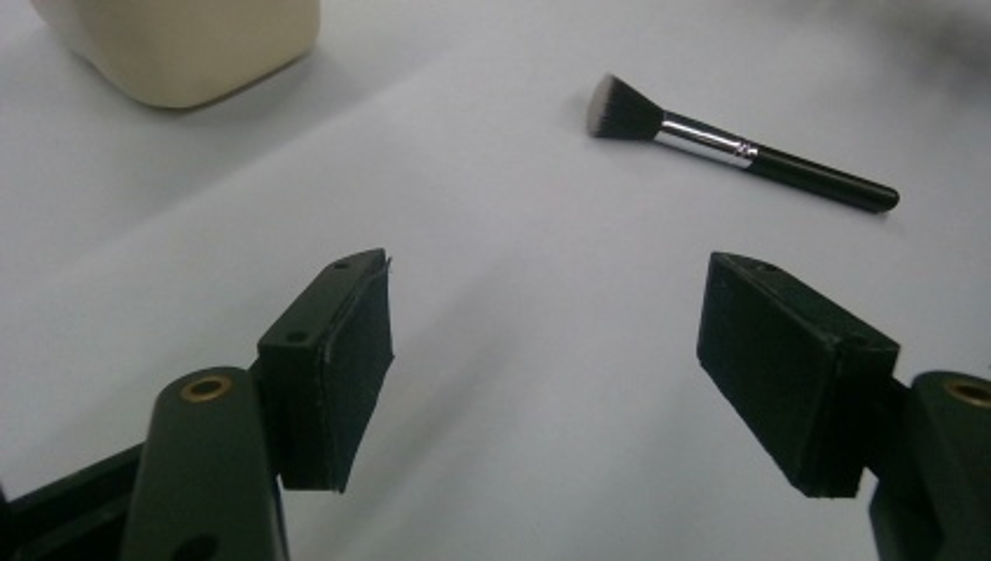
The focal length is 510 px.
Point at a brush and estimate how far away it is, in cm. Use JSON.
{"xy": [627, 118], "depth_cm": 21.9}
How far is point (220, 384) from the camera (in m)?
0.071
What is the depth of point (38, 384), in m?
0.137
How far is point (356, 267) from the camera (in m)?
0.094
